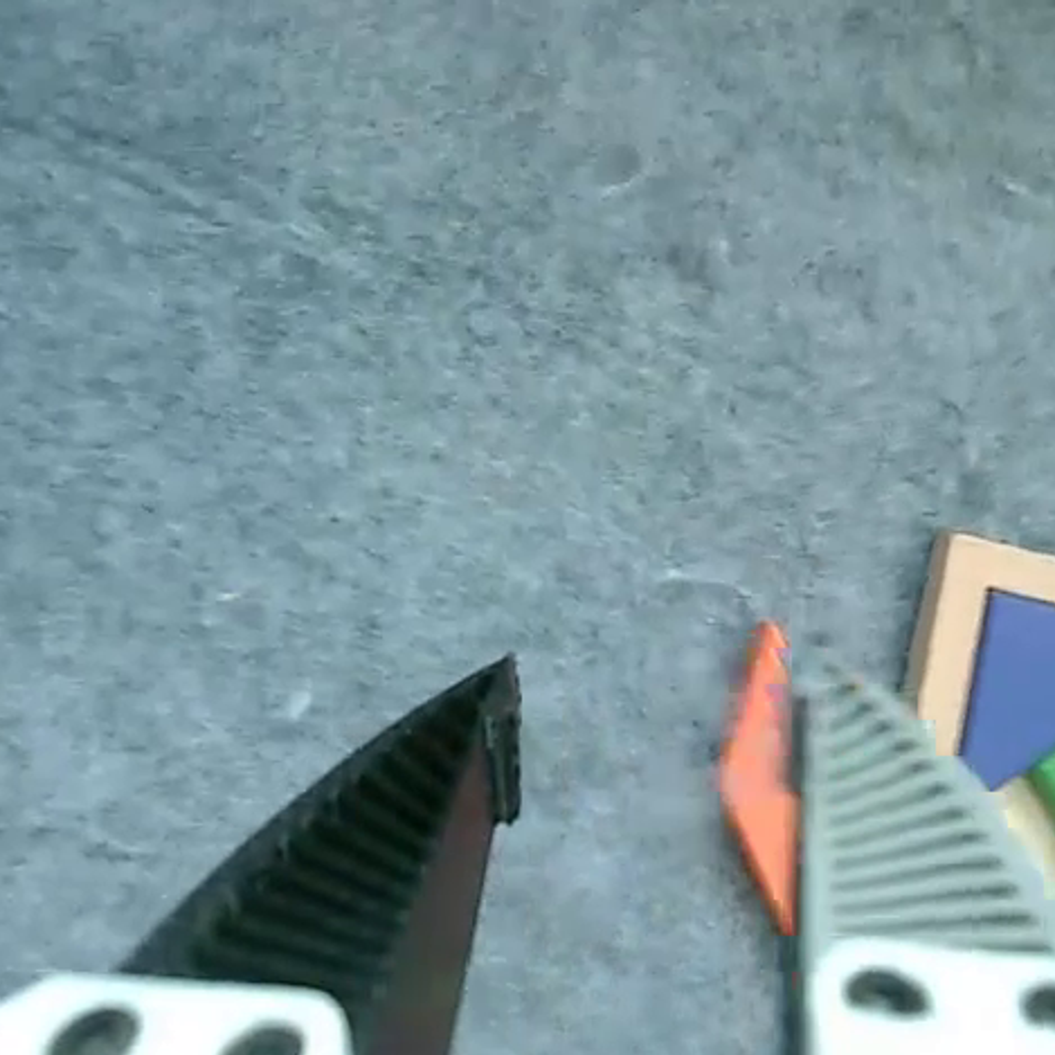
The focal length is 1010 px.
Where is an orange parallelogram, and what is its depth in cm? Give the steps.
Position in the image: (763, 808)
Edge pixels: (749, 652), (766, 899)
Span in pixels = √((766 − 749)² + (899 − 652)²) = 248 px
True span ≈ 4.9 cm
Depth = focal length × true span ÷ span in pixels = 1010 × 4.9 ÷ 248 = 20.0 cm
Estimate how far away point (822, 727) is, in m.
0.110
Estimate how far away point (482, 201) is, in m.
0.210
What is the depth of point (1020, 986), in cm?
7.3
